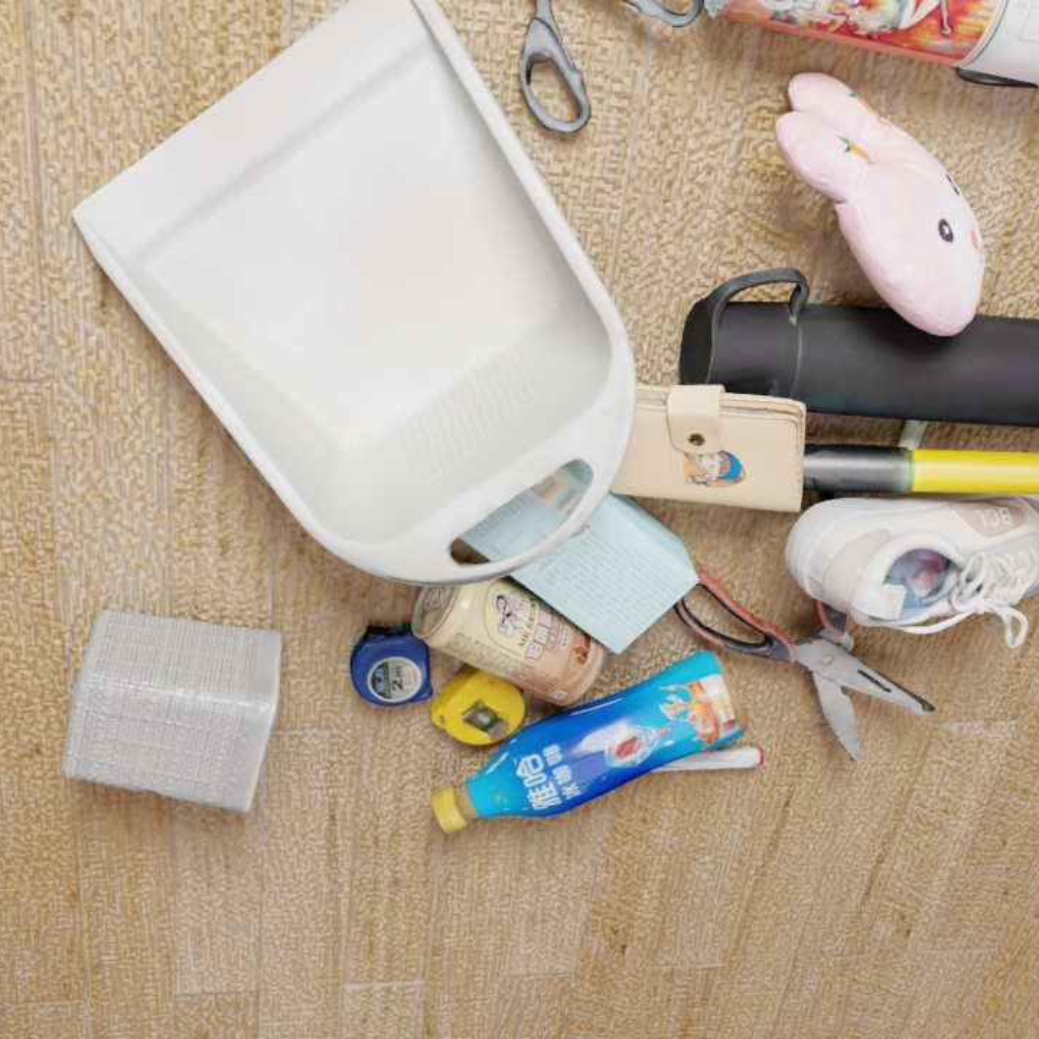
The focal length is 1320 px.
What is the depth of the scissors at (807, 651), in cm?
90.2
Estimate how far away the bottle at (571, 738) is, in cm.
90.4
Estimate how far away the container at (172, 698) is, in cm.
81.3
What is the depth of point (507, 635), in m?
0.819
